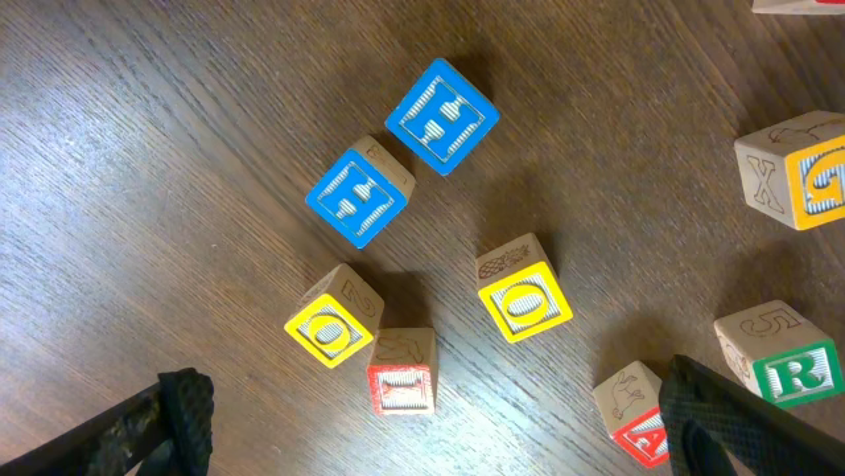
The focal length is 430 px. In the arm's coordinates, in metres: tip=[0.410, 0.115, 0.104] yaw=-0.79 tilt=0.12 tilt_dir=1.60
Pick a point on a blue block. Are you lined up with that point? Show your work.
Blue block: at (357, 200)
Where the gripper would land: (442, 223)
Error right in the picture ≈ -0.032 m
Error up in the picture ≈ 0.019 m
Picture right, in the arm's axes = (cos(yaw), sin(yaw)) = (cos(-0.79), sin(-0.79)) = (0.704, -0.710)
Picture up, in the arm's axes = (-sin(yaw), cos(yaw)) = (0.710, 0.704)
Move = error right × picture right + error up × picture up = -0.032 × (0.704, -0.710) + 0.019 × (0.710, 0.704) = (-0.009, 0.036) m
Goal = tip + move = (0.410, 0.115) + (-0.009, 0.036) = (0.401, 0.151) m
Distance to move = √((-0.009)² + 0.036²) = 0.037 m
Lined up (within 0.02 m)? 0.037 ≥ 0.02, so no
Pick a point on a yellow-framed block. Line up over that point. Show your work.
Yellow-framed block: at (523, 290)
Where the gripper would land: (442, 223)
Error right in the picture ≈ 0.035 m
Error up in the picture ≈ -0.016 m
Picture right, in the arm's axes = (cos(yaw), sin(yaw)) = (cos(-0.79), sin(-0.79)) = (0.704, -0.710)
Picture up, in the arm's axes = (-sin(yaw), cos(yaw)) = (0.710, 0.704)
Move = error right × picture right + error up × picture up = 0.035 × (0.704, -0.710) + (-0.016) × (0.710, 0.704) = (0.013, -0.036) m
Goal = tip + move = (0.410, 0.115) + (0.013, -0.036) = (0.423, 0.079) m
Distance to move = √(0.013² + (-0.036)²) = 0.038 m
Lined up already (within 0.02 m)? 0.038 ≥ 0.02, so no
